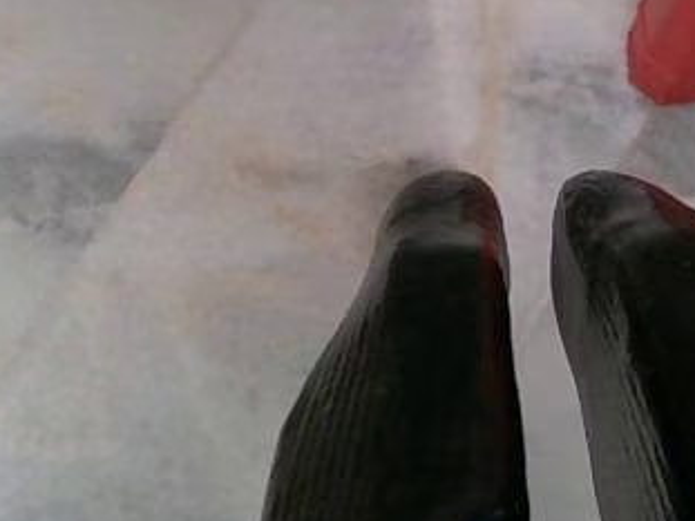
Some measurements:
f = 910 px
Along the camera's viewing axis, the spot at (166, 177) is 72.3 cm out.
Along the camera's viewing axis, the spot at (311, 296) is 69.3 cm out.
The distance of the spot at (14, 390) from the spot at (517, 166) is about 41.9 cm.
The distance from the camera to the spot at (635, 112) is 68.1 cm.
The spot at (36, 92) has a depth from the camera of 75.0 cm.
